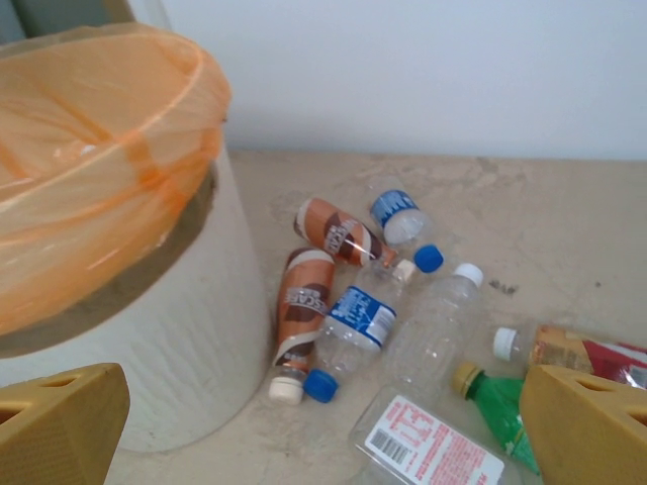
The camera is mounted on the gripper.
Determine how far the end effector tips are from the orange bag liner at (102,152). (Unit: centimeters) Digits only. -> 15.7
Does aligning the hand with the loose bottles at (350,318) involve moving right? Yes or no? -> Yes
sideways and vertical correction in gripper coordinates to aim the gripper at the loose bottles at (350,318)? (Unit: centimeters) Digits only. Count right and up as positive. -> (2.6, -18.3)
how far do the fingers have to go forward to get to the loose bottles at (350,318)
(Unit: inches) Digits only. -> 10.2
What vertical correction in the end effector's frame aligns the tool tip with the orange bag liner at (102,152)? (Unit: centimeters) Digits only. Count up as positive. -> 2.6
